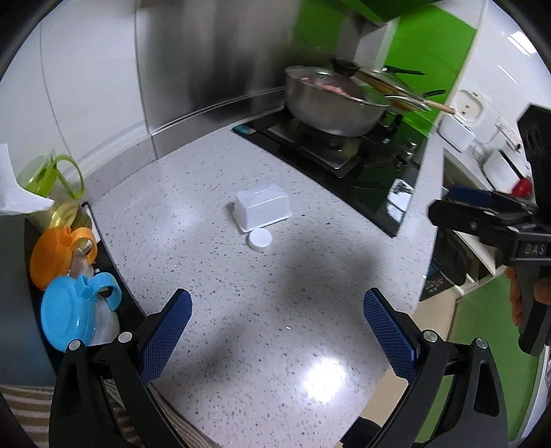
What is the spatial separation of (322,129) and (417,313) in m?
1.303

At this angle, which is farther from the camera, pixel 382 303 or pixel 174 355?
pixel 174 355

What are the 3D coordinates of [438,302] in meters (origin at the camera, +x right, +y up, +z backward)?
(1.158, -0.495, -1.139)

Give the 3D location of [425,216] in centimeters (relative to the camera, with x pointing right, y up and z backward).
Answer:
(33.8, 3.9, -39.7)

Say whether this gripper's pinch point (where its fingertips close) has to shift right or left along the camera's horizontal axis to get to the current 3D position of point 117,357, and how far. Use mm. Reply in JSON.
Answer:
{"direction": "left", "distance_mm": 59}

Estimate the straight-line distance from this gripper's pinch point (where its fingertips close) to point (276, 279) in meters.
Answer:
0.144

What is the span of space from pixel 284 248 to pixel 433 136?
1049mm

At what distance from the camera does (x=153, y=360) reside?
2.55 inches

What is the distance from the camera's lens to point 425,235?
1.193ft

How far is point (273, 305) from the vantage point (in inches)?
9.96

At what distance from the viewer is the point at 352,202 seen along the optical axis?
1.199ft

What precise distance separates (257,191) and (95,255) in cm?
25.0

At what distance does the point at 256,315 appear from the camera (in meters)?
0.243

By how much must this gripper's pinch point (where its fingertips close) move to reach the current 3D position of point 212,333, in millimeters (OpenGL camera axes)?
(-76, -82, -91)

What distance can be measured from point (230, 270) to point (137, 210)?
0.634 ft

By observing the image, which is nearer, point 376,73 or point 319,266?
point 319,266

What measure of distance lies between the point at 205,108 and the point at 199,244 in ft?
1.017

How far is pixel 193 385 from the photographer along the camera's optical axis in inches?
7.15

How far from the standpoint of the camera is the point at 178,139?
1.237ft

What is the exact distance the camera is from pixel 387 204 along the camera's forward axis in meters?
0.379

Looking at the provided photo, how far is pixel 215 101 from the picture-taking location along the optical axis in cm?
39.5

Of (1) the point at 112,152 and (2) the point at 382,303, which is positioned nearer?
(2) the point at 382,303

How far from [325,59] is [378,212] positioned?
0.615m

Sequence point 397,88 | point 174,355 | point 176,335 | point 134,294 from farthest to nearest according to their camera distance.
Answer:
1. point 397,88
2. point 134,294
3. point 174,355
4. point 176,335

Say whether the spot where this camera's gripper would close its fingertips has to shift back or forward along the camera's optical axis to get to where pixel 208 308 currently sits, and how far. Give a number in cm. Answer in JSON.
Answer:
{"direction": "forward", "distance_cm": 10.7}

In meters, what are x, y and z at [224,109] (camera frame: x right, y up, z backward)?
(-0.123, 0.288, -0.421)

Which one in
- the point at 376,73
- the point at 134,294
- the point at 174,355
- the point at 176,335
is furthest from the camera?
the point at 376,73
